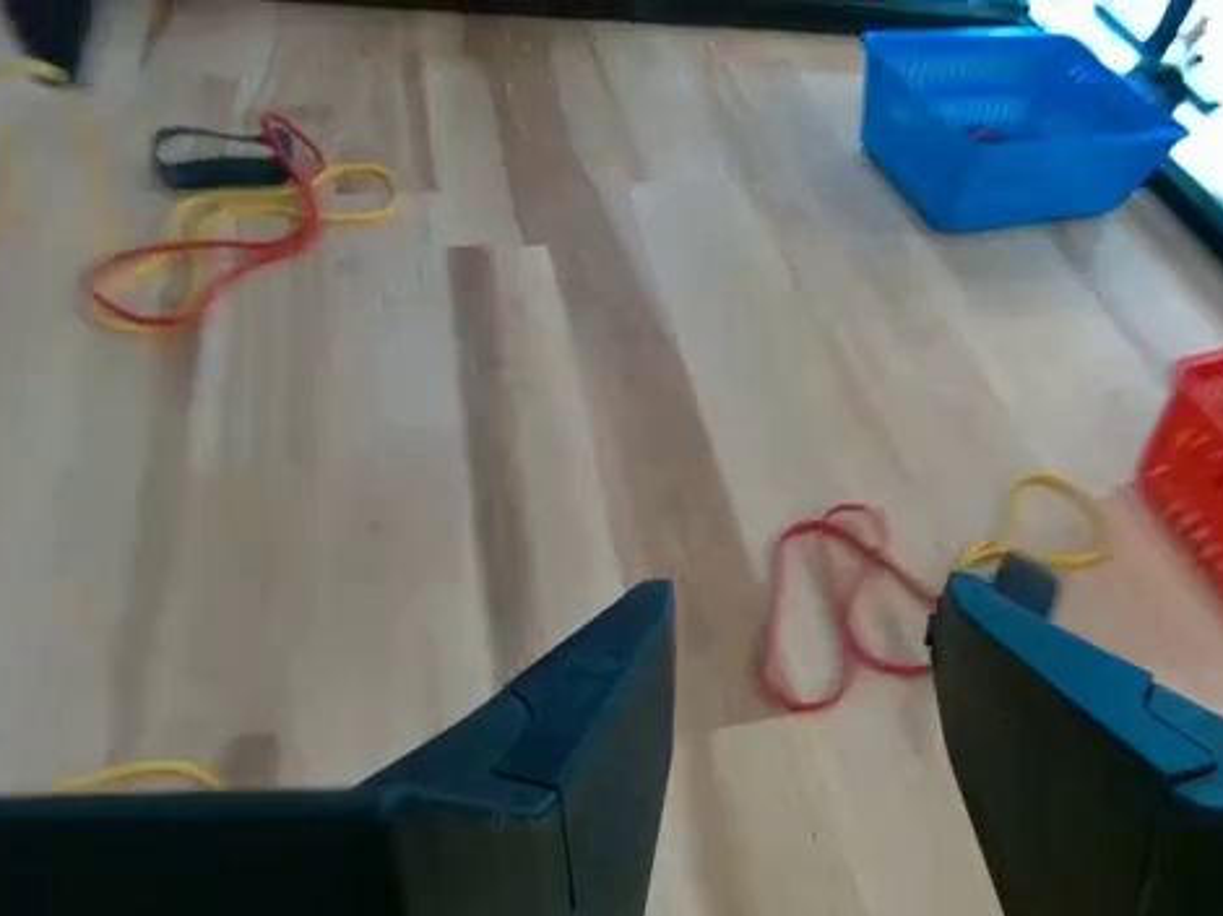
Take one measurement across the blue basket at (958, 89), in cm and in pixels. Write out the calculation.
Physical size ≈ 16.9 cm
Edges: (862, 130), (1185, 130)
Size in pixels = 1185 − 862 = 323 px
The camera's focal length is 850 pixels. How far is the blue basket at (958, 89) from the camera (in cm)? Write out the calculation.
Depth = focal length × physical size / size in pixels = 850 × 16.9 / 323 = 44.5 cm
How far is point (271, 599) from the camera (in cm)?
24.7
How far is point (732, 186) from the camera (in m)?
0.431
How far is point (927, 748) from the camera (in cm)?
25.7
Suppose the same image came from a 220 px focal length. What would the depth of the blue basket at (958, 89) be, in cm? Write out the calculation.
Depth = focal length × physical size / size in pixels = 220 × 16.9 / 323 = 11.5 cm
